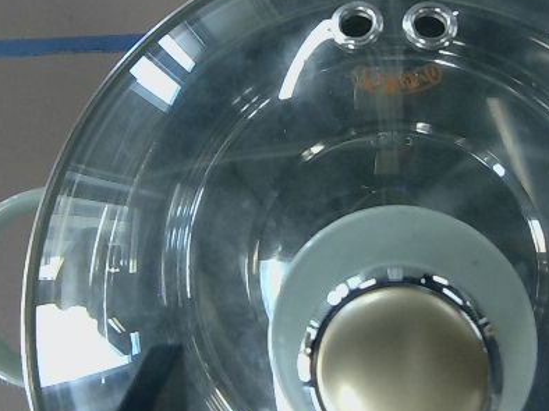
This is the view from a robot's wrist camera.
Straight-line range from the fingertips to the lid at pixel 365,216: 1.3 inches.
